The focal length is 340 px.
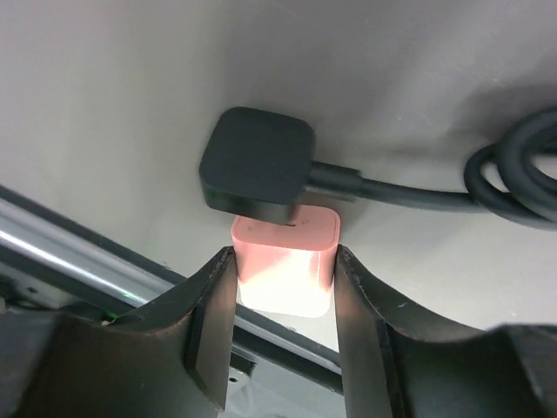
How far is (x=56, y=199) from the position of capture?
168 millimetres

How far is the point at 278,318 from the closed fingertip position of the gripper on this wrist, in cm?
6.8

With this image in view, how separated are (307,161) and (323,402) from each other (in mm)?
216

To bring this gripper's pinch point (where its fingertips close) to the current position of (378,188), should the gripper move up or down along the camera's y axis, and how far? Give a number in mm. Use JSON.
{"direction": "up", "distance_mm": 26}

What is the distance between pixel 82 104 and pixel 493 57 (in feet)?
0.48

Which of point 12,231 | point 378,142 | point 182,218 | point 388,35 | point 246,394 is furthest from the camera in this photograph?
point 246,394

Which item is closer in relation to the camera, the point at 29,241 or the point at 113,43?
the point at 113,43

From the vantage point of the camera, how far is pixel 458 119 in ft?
0.37

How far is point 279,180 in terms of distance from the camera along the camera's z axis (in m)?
0.11

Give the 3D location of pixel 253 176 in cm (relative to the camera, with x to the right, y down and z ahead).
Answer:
(-0.9, -1.0, 10.7)

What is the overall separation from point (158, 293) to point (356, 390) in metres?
0.15

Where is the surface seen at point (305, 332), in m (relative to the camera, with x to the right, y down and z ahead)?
(0.013, 0.074, 0.205)

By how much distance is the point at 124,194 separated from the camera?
0.16m

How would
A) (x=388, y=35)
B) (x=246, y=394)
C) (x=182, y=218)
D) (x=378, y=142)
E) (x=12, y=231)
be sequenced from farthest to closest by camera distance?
1. (x=246, y=394)
2. (x=12, y=231)
3. (x=182, y=218)
4. (x=378, y=142)
5. (x=388, y=35)

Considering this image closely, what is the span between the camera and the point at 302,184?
0.352 ft

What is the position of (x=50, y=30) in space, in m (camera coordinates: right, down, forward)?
(-0.080, -0.062, 0.116)

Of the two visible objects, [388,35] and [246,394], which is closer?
[388,35]

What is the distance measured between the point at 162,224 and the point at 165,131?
5.2cm

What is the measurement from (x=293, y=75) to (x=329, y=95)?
0.045ft

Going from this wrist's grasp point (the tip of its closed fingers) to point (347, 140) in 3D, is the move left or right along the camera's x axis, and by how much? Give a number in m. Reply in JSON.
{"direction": "right", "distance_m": 0.023}

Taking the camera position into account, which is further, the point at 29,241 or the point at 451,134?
the point at 29,241

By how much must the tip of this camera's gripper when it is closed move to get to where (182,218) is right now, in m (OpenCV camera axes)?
(-0.049, -0.015, 0.012)

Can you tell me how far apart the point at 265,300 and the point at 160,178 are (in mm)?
70

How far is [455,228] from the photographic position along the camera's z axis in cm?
14.1

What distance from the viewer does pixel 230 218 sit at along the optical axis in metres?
0.16

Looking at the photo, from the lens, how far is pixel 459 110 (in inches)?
4.40

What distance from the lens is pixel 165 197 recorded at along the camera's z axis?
155mm
